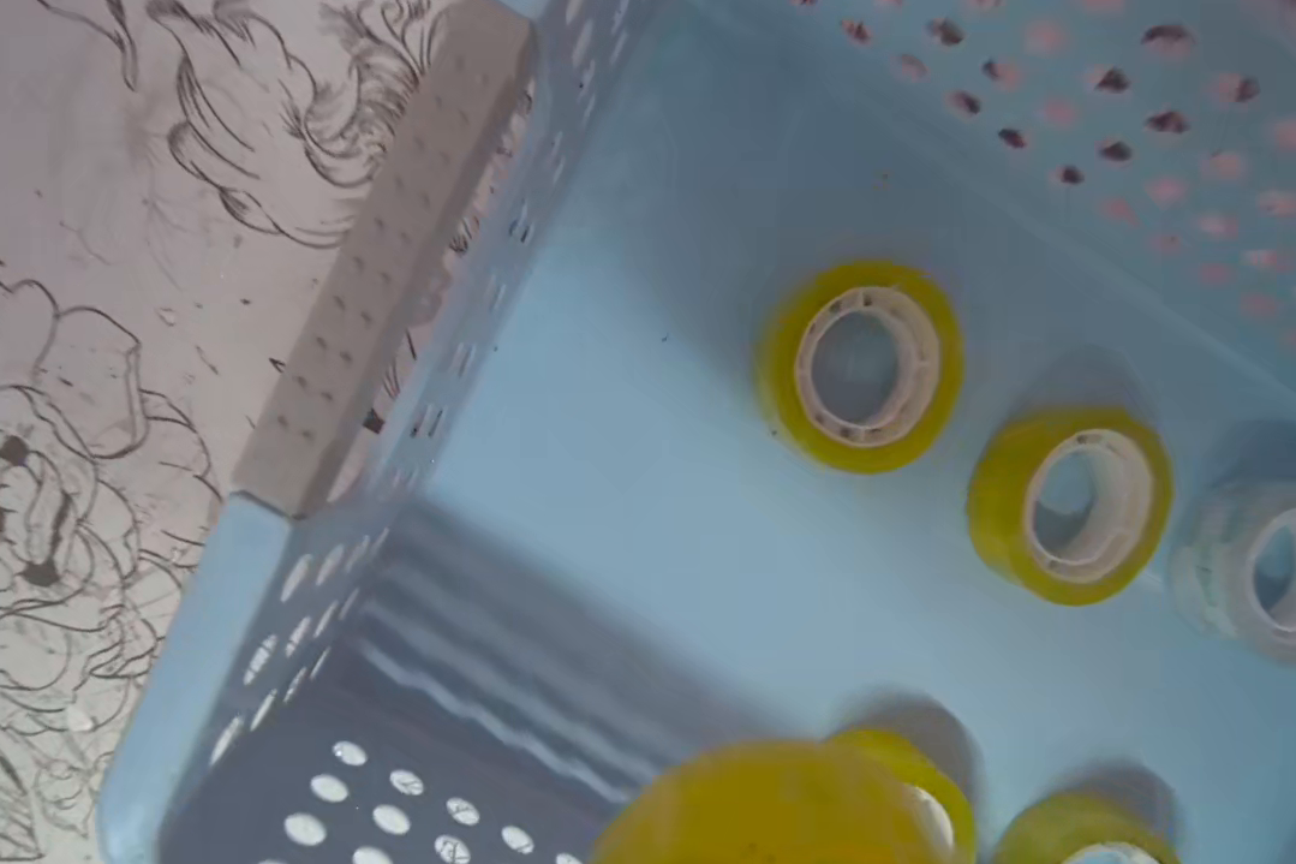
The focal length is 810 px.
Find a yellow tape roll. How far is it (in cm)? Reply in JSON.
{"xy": [873, 287], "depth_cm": 19.5}
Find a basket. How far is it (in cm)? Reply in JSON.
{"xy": [818, 36], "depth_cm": 19.7}
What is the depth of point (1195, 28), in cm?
14.4
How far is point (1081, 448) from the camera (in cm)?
21.2
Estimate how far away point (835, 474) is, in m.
0.218
